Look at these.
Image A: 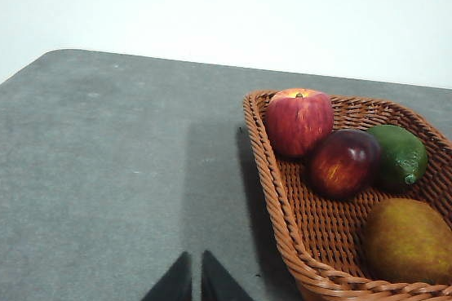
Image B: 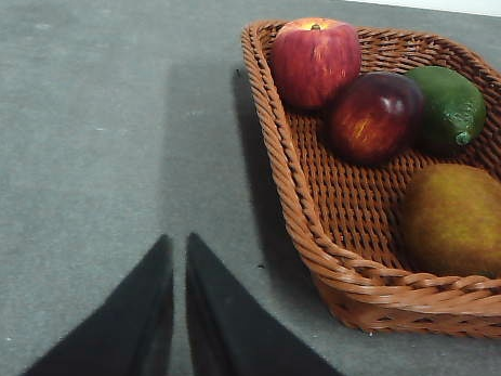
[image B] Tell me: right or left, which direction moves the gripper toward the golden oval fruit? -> right
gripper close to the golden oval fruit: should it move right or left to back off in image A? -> left
